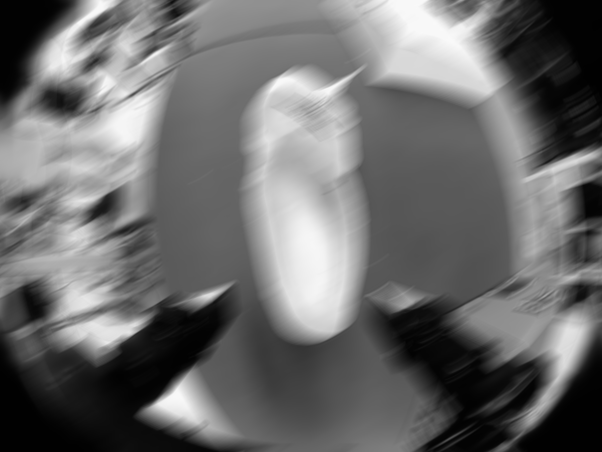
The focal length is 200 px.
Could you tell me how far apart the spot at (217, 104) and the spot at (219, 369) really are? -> Close to 40.5 centimetres.
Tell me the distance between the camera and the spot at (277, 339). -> Depth: 22.4 centimetres.
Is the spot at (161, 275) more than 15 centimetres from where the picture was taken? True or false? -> True
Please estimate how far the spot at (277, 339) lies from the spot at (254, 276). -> ~9.0 centimetres
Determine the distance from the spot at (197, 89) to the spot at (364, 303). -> About 42.4 centimetres apart.
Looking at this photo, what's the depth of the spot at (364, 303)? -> Maybe 22.7 centimetres.
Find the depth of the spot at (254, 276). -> 23.0 centimetres or so.
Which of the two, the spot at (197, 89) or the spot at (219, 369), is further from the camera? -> I think the spot at (197, 89).
